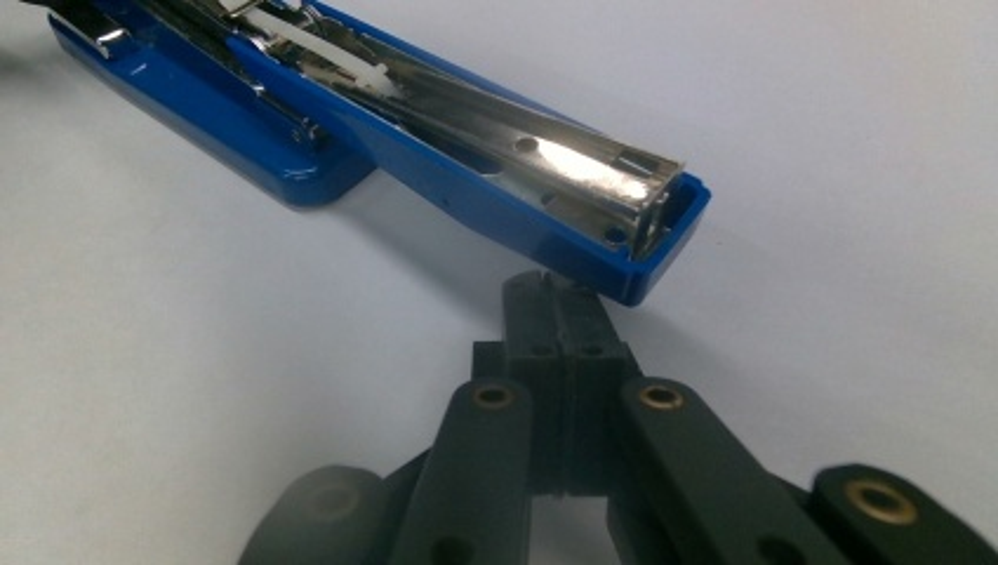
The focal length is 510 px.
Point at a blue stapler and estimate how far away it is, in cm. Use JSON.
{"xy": [314, 100], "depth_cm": 11.5}
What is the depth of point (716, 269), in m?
0.124
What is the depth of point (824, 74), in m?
0.164
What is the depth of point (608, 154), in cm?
9.0
